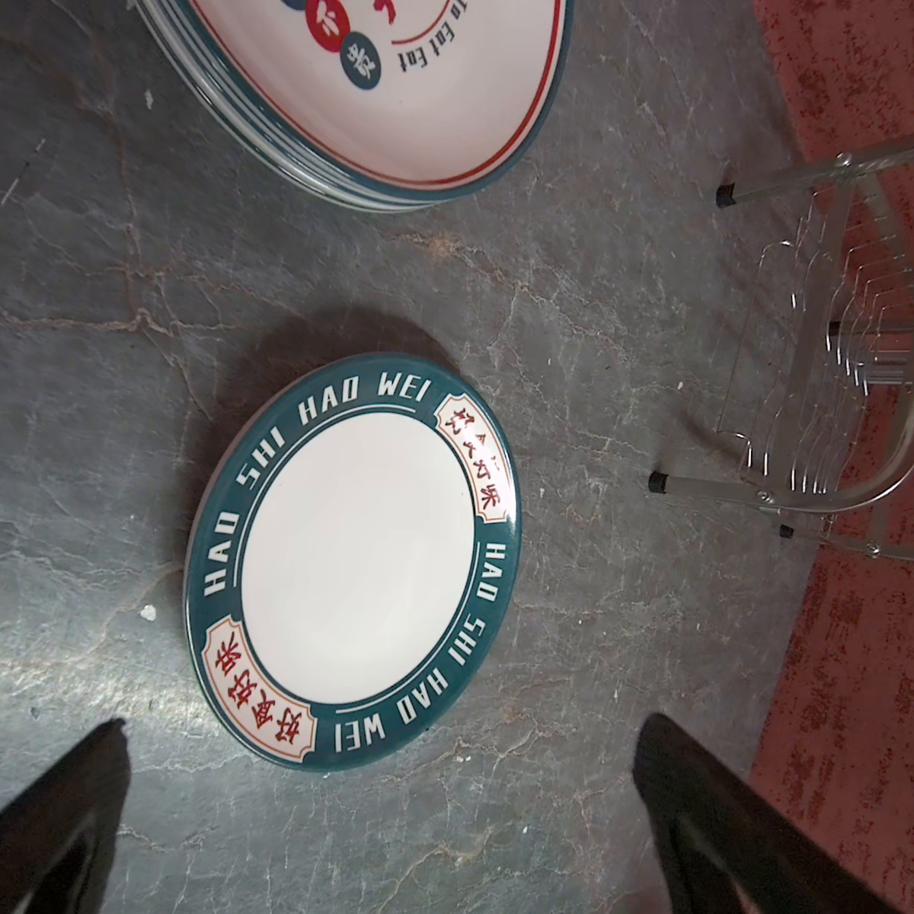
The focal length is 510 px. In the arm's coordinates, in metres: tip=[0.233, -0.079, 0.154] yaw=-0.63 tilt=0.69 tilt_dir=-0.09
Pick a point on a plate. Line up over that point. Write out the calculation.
Plate: at (355, 535)
Where the gripper would land: (200, 560)
Offset right in the picture ≈ 0.079 m
Offset up in the picture ≈ -0.009 m, ignoring height (the point only appears above the landing spot because of the viewpoint)
Picture right, in the arm's axes = (cos(yaw), sin(yaw)) = (cos(-0.63), sin(-0.63)) = (0.808, -0.589)
Picture up, in the arm's axes = (-sin(yaw), cos(yaw)) = (0.589, 0.808)
Move = offset right × picture right + offset up × picture up = 0.079 × (0.808, -0.589) + (-0.009) × (0.589, 0.808) = (0.059, -0.054) m
Target = tip + move = (0.233, -0.079) + (0.059, -0.054) = (0.292, -0.133) m
Distance to move = √(0.059² + (-0.054)²) = 0.080 m
Lined up before the move (within 0.02 m)? 0.080 ≥ 0.02, so no
